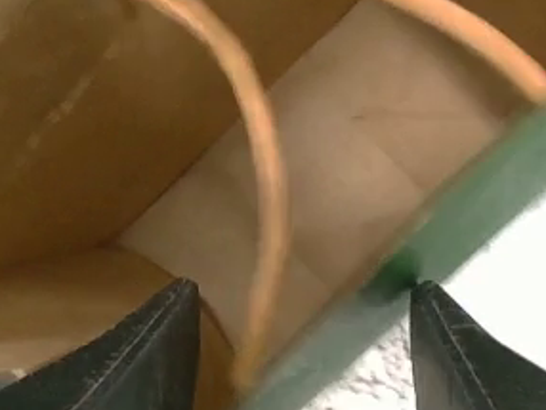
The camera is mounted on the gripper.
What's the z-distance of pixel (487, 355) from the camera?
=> 9.9 cm.
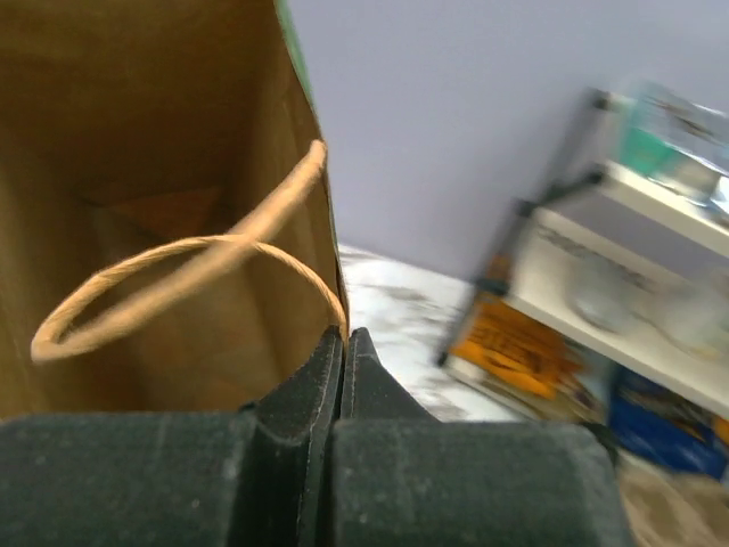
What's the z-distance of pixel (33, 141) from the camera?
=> 22.9 cm.
